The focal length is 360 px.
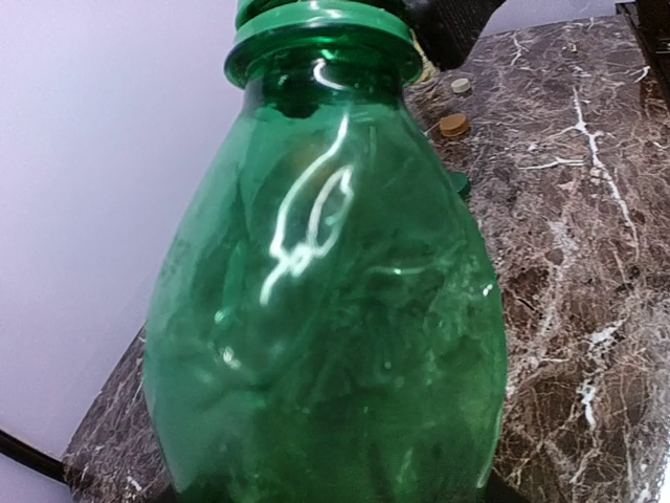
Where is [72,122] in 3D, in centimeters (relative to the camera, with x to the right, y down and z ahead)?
(-43.5, -22.4, 48.3)

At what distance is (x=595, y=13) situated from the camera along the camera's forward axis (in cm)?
49.6

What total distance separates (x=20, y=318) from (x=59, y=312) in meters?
0.073

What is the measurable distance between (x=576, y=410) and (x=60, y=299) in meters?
0.678

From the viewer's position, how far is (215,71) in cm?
67.0

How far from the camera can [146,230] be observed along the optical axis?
0.596 meters

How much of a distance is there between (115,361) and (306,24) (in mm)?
670

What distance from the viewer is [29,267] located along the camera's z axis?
0.447 metres

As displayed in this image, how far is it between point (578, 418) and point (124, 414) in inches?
20.63

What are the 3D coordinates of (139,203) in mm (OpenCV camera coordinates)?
(-336, -88, 585)

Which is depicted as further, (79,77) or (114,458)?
(79,77)

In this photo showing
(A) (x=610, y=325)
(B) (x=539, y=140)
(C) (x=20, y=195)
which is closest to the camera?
(A) (x=610, y=325)

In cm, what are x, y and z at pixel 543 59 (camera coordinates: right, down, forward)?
(35.0, -31.1, 44.6)

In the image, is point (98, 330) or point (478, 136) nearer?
point (478, 136)

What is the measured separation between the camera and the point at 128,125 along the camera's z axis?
1.823ft

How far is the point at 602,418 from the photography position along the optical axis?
0.501 ft

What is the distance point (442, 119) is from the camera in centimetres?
47.9

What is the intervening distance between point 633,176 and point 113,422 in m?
0.693

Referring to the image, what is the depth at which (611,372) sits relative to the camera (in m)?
0.166

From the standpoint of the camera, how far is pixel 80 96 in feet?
1.590

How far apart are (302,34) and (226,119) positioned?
2.344ft

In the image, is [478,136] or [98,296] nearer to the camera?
[478,136]

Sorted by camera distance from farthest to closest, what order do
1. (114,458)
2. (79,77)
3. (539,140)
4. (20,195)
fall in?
1. (79,77)
2. (20,195)
3. (114,458)
4. (539,140)
